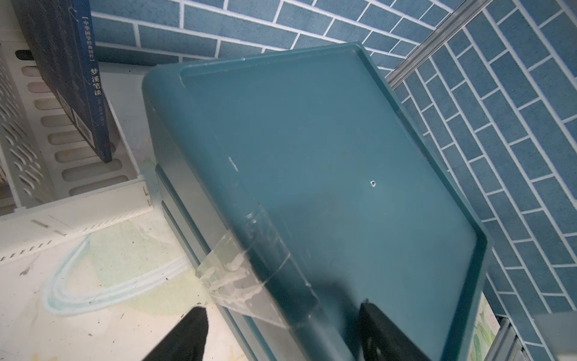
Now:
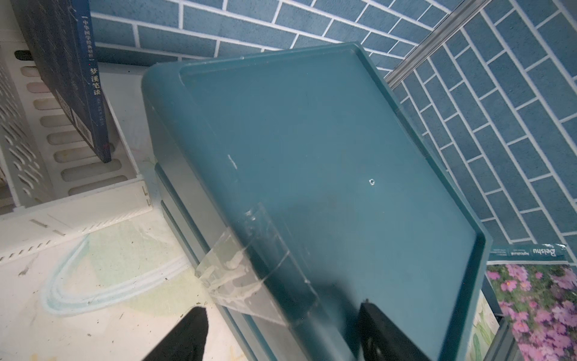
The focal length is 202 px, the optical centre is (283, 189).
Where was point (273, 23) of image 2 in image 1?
[274, 23]
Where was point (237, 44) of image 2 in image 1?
[238, 44]
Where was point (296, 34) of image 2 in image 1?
[297, 34]
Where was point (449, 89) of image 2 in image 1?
[451, 89]
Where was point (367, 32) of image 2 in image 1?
[368, 32]
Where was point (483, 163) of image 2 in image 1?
[484, 163]
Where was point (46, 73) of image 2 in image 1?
[47, 73]
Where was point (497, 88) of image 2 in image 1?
[499, 88]
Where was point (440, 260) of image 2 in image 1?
[442, 262]
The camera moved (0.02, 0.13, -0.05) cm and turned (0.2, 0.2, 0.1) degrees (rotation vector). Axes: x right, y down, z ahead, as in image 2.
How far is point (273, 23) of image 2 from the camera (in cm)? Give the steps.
In image 1: (274, 23)
Lens distortion: small, but non-square pixels can throw off triangulation
Estimated depth ≈ 36.3 cm
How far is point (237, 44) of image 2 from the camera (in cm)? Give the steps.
In image 1: (238, 44)
Lens distortion: small, but non-square pixels can throw off triangulation
Estimated depth ≈ 37.5 cm
